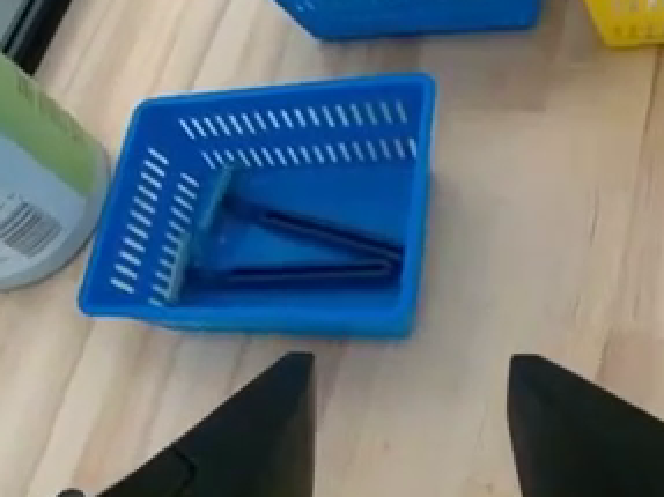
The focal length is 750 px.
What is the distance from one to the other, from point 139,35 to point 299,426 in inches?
17.57

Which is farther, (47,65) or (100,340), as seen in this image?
(47,65)

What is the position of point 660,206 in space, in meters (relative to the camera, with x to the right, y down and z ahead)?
(0.142, -0.018, 0.319)

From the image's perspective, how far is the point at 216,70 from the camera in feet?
1.473

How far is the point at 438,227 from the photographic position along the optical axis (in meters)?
0.352

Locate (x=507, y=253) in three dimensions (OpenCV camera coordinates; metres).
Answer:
(0.079, 0.002, 0.334)

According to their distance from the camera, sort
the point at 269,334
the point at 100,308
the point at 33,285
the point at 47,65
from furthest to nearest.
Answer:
the point at 47,65, the point at 33,285, the point at 269,334, the point at 100,308

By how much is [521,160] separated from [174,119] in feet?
0.560

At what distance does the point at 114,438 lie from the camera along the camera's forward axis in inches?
14.32

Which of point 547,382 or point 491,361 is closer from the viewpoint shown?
point 547,382

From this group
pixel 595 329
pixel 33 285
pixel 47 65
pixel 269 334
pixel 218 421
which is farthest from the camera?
pixel 47 65

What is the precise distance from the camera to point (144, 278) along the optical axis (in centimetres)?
36.4

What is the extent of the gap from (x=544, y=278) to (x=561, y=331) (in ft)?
0.084

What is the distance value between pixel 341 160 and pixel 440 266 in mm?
77

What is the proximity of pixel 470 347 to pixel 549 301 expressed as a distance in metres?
0.039

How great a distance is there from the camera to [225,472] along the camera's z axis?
7.1 cm

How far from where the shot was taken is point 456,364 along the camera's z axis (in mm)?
320

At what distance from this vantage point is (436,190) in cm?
36.1

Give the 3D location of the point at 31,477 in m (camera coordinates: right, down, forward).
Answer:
(-0.149, 0.114, 0.371)

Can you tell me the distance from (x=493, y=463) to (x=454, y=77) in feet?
0.642

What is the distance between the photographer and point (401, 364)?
0.329m

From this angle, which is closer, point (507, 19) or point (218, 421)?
point (218, 421)

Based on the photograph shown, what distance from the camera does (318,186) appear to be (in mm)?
382
